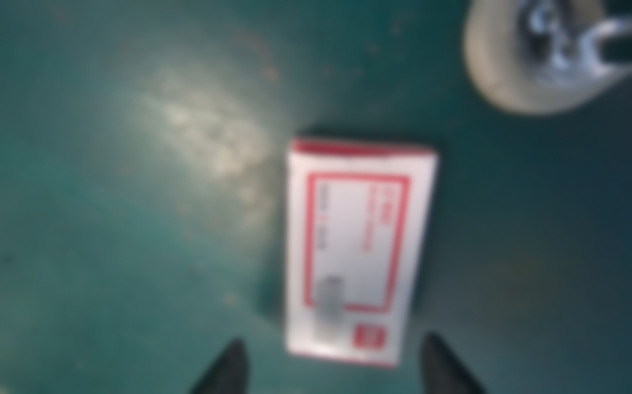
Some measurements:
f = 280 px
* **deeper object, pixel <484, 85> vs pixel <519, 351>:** pixel <519, 351>
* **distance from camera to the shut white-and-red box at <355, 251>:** 8.2 cm
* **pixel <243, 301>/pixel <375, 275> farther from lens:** pixel <243, 301>
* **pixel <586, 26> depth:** 6.0 cm
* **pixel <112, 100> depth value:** 8.6 cm
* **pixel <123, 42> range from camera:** 7.9 cm
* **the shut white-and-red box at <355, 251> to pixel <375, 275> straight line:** 1.0 cm
